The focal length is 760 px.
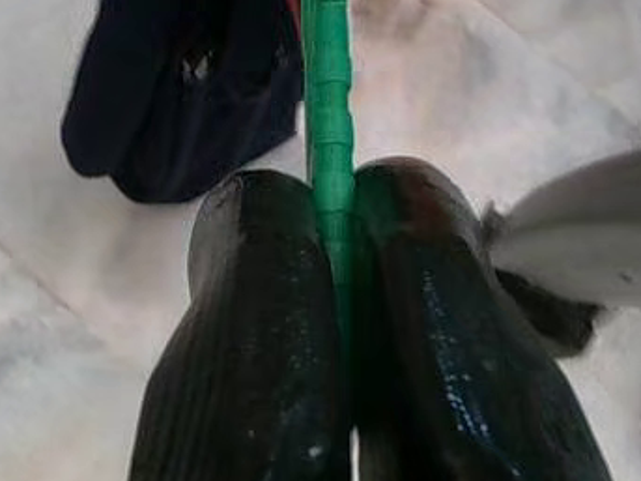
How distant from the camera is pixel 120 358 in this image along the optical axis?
77.3 centimetres

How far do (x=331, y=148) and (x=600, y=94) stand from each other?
0.993 metres

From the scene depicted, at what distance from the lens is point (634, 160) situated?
363mm

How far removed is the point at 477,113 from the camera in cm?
94.8

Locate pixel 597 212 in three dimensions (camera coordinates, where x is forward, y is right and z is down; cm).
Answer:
(37.5, 13.4, -1.4)

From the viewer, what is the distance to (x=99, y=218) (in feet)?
2.633

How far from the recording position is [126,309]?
786 mm

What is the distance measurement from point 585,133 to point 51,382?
70.0 cm

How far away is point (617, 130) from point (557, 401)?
100.2cm

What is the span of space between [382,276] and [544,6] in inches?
41.37

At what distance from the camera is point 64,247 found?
0.787 meters

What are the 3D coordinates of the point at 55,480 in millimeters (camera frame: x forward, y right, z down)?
(731, -253, 226)

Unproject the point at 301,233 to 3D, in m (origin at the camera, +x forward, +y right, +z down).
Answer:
(0.077, -0.002, -0.001)

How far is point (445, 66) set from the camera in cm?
96.3

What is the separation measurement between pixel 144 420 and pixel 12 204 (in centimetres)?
78.9

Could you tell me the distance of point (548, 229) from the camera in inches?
16.20

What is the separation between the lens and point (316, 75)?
0.308 ft
